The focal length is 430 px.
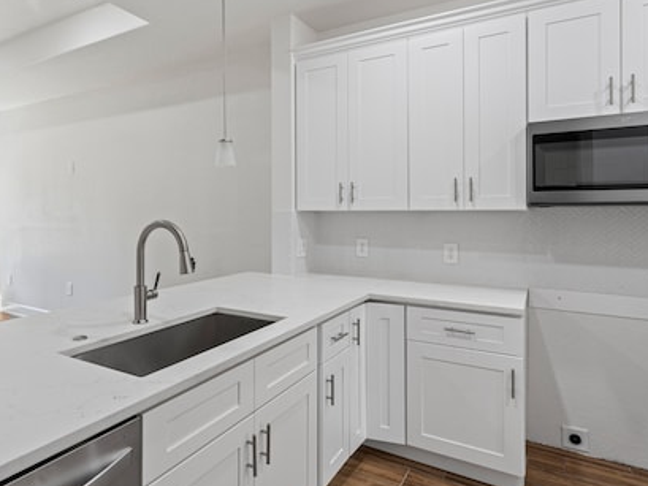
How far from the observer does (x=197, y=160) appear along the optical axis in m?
3.72

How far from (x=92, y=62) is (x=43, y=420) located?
11.8 feet

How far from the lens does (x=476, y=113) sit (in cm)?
235

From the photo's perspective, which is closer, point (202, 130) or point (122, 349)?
point (122, 349)

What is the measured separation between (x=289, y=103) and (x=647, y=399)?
2.59m

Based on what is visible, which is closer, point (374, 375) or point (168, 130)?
point (374, 375)

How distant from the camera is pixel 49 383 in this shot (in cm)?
105

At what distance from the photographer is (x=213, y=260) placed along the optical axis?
12.2ft

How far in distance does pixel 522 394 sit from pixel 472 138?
1299mm

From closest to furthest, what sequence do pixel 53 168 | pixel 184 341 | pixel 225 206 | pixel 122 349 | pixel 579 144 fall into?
1. pixel 122 349
2. pixel 184 341
3. pixel 579 144
4. pixel 225 206
5. pixel 53 168

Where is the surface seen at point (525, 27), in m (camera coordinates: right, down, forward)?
(1.02, -1.11, 2.21)

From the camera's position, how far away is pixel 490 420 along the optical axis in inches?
84.6

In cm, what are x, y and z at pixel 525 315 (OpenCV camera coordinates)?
(101, 36, 230)

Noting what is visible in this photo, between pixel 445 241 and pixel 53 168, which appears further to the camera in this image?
pixel 53 168

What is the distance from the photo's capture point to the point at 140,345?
5.15ft

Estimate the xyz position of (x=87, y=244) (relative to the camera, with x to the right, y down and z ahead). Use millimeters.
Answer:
(-2613, 10, 4478)

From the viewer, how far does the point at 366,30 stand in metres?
2.62

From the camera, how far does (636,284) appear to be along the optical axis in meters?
2.37

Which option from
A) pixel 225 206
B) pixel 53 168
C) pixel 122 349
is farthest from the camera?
pixel 53 168

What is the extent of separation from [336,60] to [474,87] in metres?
0.87

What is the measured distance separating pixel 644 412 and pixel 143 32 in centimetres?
388

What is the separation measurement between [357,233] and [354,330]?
0.93m

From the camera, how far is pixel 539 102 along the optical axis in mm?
2205
